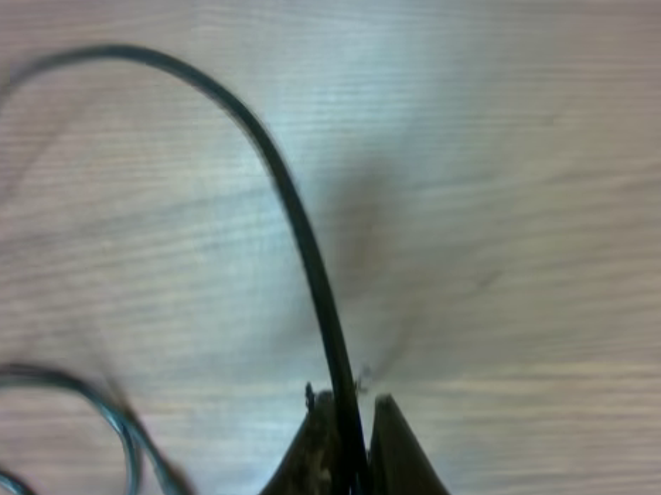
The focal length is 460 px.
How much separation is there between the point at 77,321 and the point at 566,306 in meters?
0.281

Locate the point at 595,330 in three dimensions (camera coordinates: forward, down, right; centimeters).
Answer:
(26.0, 4.9, 15.8)

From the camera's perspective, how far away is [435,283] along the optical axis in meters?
0.258

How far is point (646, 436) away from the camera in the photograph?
10.68 inches

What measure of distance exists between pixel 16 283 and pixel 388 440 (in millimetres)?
269

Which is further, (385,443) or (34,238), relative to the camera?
(34,238)

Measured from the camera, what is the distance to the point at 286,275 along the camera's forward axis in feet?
0.856

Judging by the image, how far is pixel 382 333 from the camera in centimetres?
26.5

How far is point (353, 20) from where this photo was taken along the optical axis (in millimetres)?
235

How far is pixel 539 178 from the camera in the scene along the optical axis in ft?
0.805

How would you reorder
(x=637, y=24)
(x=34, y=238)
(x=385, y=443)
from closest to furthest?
(x=385, y=443)
(x=637, y=24)
(x=34, y=238)

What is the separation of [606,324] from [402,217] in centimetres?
13.9

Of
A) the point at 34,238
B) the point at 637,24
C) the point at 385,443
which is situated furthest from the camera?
the point at 34,238

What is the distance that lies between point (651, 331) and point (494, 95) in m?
0.170

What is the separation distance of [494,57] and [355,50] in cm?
7.3

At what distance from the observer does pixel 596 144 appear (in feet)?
0.789

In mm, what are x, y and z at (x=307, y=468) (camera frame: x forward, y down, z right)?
(63, 30, -3)

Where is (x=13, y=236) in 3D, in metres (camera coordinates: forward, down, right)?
(0.263, -0.006, -0.171)

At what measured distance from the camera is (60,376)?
27.7 cm

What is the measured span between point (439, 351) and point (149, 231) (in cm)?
17.7

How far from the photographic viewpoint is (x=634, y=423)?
27.0cm

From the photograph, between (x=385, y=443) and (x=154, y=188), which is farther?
(x=154, y=188)

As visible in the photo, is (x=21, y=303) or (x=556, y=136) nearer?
(x=556, y=136)
